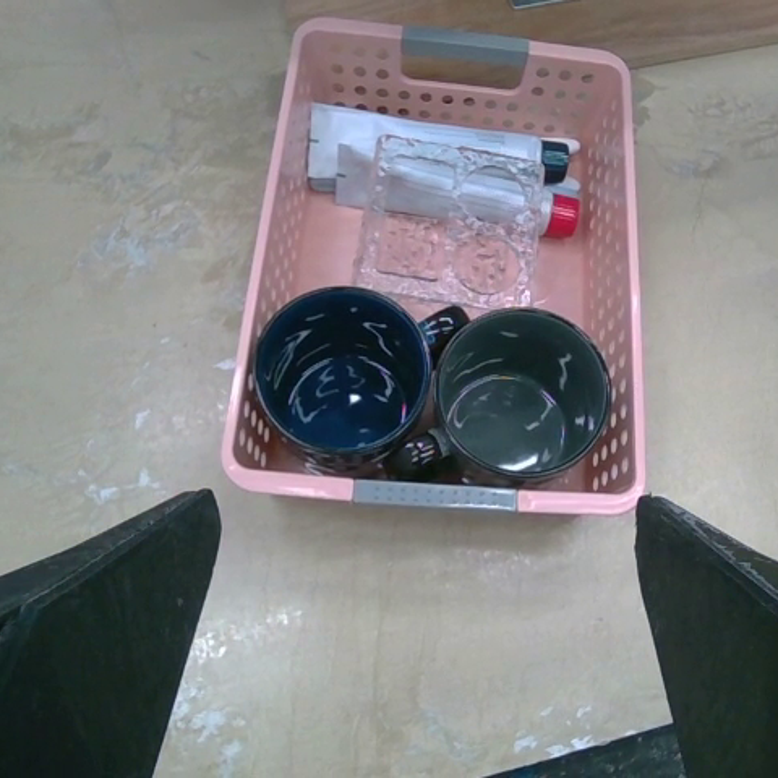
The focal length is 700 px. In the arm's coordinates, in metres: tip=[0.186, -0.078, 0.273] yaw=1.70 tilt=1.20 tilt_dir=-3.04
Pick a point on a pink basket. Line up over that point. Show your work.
Pink basket: at (568, 101)
Where the gripper would land: (408, 602)
Error right in the picture ≈ 0.096 m
Error up in the picture ≈ 0.319 m
Picture right, in the arm's axes = (cos(yaw), sin(yaw)) = (cos(1.70), sin(1.70)) = (-0.129, 0.992)
Picture up, in the arm's axes = (-sin(yaw), cos(yaw)) = (-0.992, -0.129)
Move = error right · picture right + error up · picture up = 0.096 · (-0.129, 0.992) + 0.319 · (-0.992, -0.129) = (-0.329, 0.054) m
Goal = tip + move = (0.186, -0.078) + (-0.329, 0.054) = (-0.143, -0.024) m
Length of the move = √((-0.329)² + 0.054²) = 0.333 m
Lined up before moving (within 0.02 m)? 0.333 ≥ 0.02, so no
